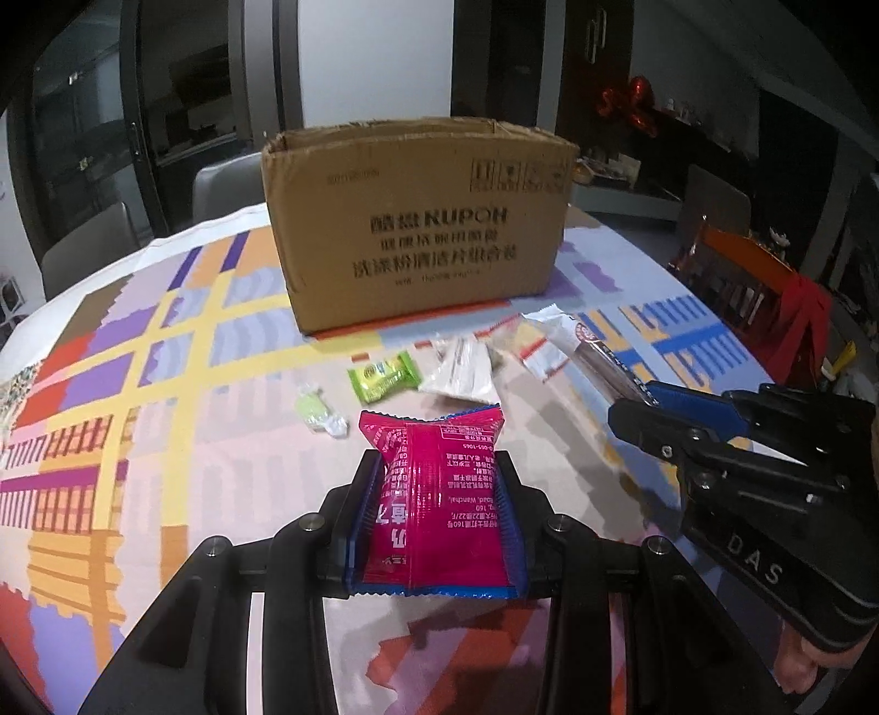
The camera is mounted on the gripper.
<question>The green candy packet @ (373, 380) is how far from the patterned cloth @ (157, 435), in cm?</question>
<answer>~18.4 cm</answer>
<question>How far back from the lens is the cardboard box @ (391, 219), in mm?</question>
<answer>It's about 214 mm away.</answer>
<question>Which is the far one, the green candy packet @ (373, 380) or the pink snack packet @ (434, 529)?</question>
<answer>The green candy packet sits farther back.</answer>
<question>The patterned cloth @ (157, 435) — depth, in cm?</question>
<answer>Maybe 19.5 cm.</answer>
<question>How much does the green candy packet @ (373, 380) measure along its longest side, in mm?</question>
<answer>Roughly 46 mm at its longest.</answer>
